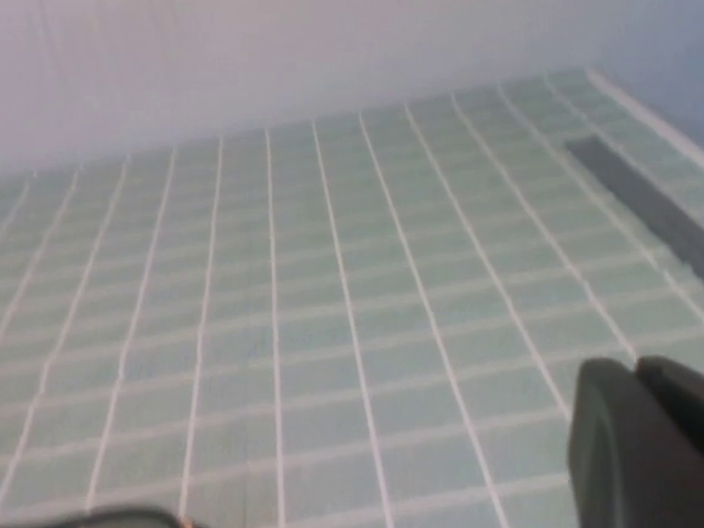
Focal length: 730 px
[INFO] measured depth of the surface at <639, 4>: 80 centimetres
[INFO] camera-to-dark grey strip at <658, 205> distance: 57 centimetres
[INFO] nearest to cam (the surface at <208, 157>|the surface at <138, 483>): The surface at <138, 483>
